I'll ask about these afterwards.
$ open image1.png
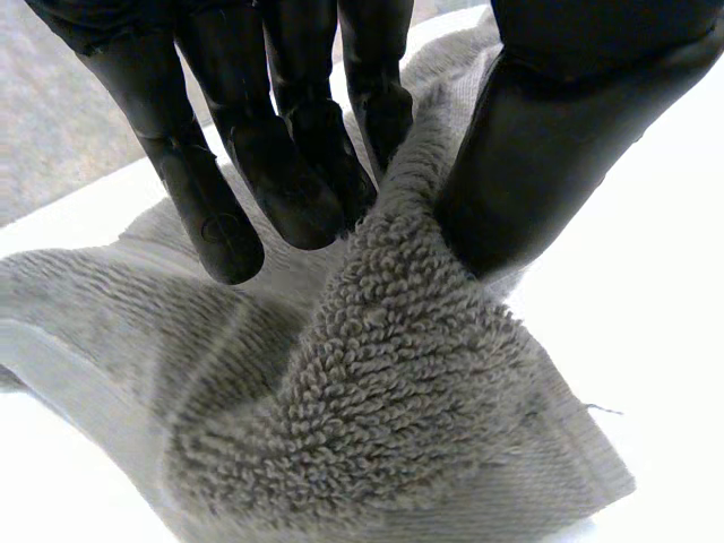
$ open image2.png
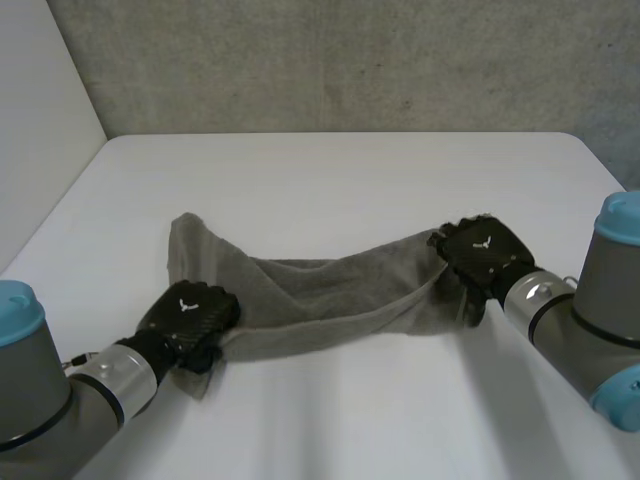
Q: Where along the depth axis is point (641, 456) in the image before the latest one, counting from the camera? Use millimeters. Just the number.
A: 199
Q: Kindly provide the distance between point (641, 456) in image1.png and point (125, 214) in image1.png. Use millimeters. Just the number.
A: 529
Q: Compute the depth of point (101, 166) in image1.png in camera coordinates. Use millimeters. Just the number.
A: 630
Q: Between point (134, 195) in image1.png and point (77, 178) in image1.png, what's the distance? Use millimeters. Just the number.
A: 138
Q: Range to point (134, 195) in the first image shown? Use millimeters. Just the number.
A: 547
